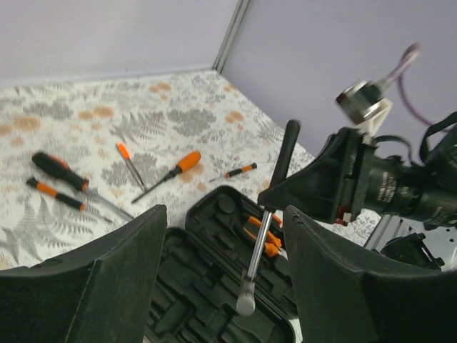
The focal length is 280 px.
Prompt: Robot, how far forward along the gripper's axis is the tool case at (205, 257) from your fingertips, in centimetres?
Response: 9.9 cm

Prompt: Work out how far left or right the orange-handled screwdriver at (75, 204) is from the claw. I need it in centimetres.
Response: Left: 23.8 cm

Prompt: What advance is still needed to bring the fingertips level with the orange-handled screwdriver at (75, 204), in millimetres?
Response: 160 mm

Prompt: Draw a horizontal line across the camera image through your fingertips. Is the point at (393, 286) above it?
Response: No

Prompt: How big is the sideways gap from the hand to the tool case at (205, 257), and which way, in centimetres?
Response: Left: 3.5 cm

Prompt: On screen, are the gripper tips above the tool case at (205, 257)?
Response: Yes

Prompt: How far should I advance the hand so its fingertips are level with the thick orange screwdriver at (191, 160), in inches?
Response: 12.3 in

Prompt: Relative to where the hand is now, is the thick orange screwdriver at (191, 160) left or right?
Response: Left

